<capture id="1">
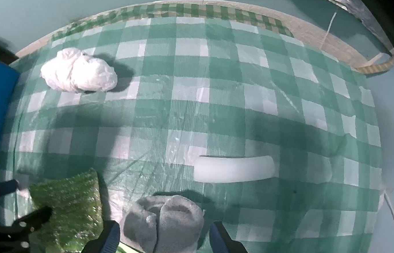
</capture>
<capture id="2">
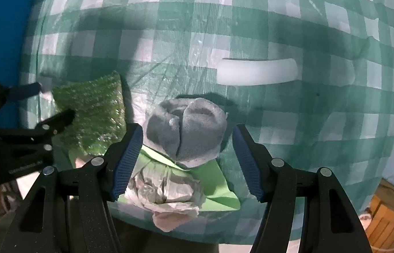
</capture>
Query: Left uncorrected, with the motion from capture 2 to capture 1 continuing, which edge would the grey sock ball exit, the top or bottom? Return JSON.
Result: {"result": "bottom"}
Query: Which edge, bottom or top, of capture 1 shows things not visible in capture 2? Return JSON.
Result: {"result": "top"}
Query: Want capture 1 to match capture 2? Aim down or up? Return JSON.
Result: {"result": "down"}
